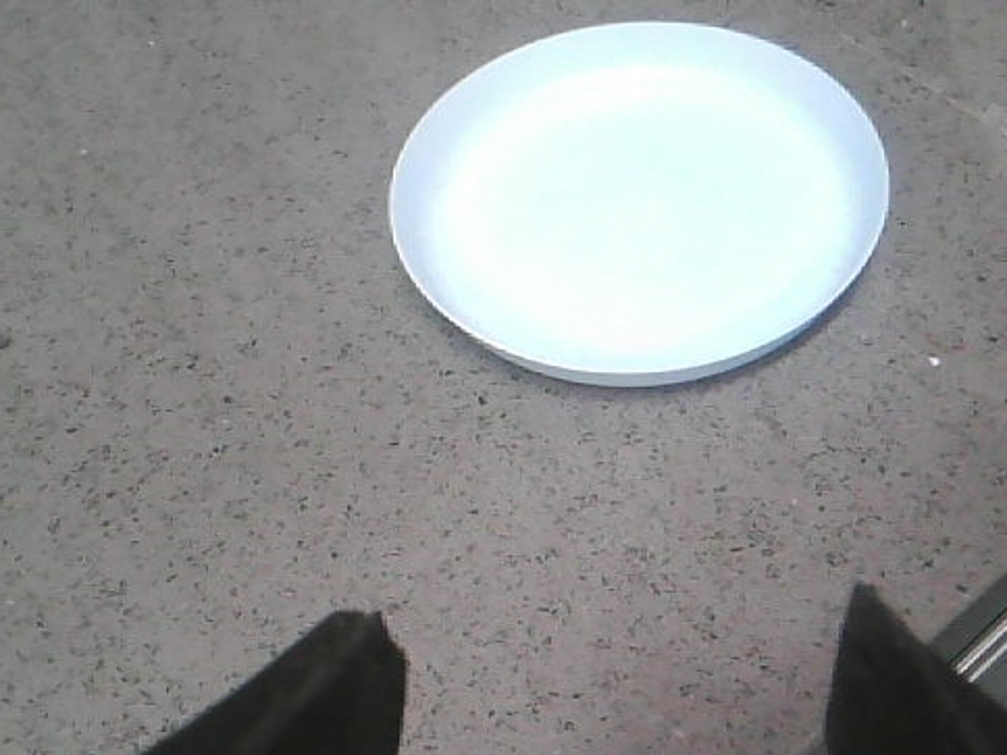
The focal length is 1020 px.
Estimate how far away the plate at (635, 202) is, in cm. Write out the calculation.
Actual size: about 18.1 cm
Edge pixels: (390, 204), (887, 204)
Size in pixels = 887 - 390 = 497 px
Depth = focal length * actual size / size in pixels = 1020 * 18.1 / 497 = 37.1 cm
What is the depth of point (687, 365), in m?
0.341
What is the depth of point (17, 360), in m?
0.376
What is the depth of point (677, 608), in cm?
30.6
